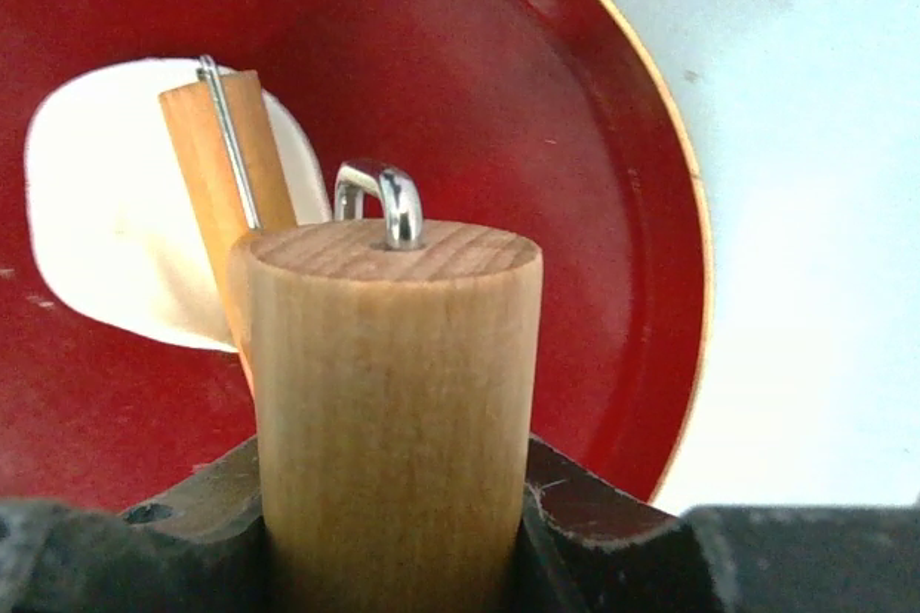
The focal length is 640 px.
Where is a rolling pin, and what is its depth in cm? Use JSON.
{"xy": [393, 301], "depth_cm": 6.6}
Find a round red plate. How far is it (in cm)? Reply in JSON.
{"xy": [458, 71], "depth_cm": 22.9}
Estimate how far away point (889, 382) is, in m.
0.300
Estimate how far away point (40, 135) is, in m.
0.200
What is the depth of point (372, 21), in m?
0.218
